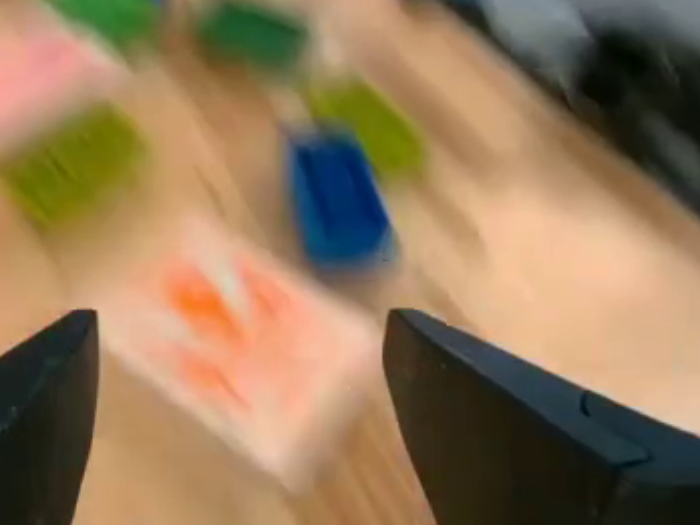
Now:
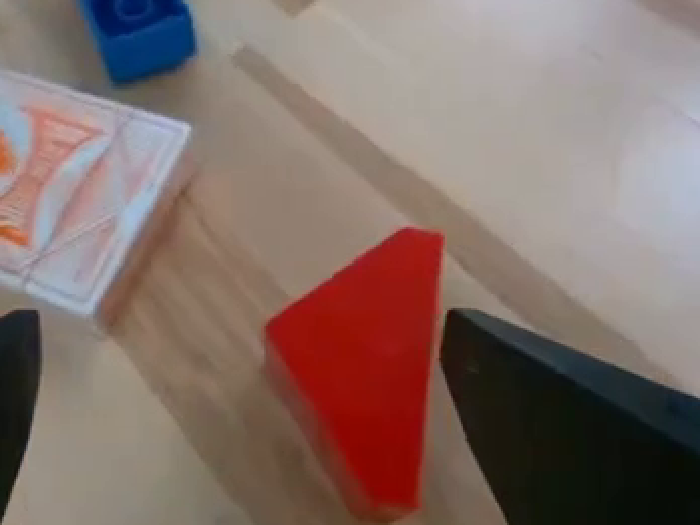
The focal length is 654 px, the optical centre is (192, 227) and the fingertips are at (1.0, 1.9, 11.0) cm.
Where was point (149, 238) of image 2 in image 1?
[328, 415]
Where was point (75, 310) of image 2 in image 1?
[260, 460]
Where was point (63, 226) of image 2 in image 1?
[262, 385]
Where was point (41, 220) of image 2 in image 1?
[244, 375]
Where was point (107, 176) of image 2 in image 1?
[302, 350]
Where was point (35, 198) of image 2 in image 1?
[241, 354]
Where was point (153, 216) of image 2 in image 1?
[336, 397]
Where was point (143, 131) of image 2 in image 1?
[340, 322]
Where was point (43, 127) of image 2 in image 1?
[254, 295]
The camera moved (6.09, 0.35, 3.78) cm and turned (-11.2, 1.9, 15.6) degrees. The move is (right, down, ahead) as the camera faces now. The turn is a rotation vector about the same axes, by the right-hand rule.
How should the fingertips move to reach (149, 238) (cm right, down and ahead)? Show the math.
Match in image 1: (328, 415)
Lens distortion: small
Without the rotation = (328, 415) rotated by (11.2, -1.9, -15.6) degrees = (329, 245)
Shift in x = 329 - 149 = 180 px
Pixels from centre = 329 - 192 = 137 px
Depth = (focal length * move right - pixels from centre * move ahead) / shift = (654 * 6.09 - 137 * 3.78) / 180 = (3982.86 - 517.86) / 180 = 3465 / 180 = 19.2 cm
Right of the camera = (x - centre x) * depth / focal length = (149 - 192) * 19.2 / 654 = -1.3 cm
Down from the camera = (y - centre y) * depth / focal length = (238 - 227) * 19.2 / 654 = 0.3 cm
Offset = (right, down, depth) - fingertips = (-1.3, 0.3, 19.2) - (1.0, 1.9, 11.0) = (-2.3, -1.6, 8.2) cm
If I closed now, would that point be between the fingertips? no
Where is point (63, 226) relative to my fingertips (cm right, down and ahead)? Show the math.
Match in image 1: (262, 385)
Lens distortion: small
Without the rotation = (262, 385) rotated by (11.2, -1.9, -15.6) degrees = (261, 235)
Shift in x = 261 - 63 = 198 px
Pixels from centre = 261 - 192 = 69 px
Depth = (focal length * move right - pixels from centre * move ahead) / shift = (654 * 6.09 - 69 * 3.78) / 198 = (3982.86 - 260.82) / 198 = 3722.04 / 198 = 18.8 cm
Right of the camera = (x - centre x) * depth / focal length = (63 - 192) * 18.8 / 654 = -3.7 cm
Down from the camera = (y - centre y) * depth / focal length = (226 - 227) * 18.8 / 654 = 0.0 cm
Offset = (right, down, depth) - fingertips = (-3.7, 0.0, 18.8) - (1.0, 1.9, 11.0) = (-4.7, -1.9, 7.8) cm
If I closed now, would that point be between the fingertips? no
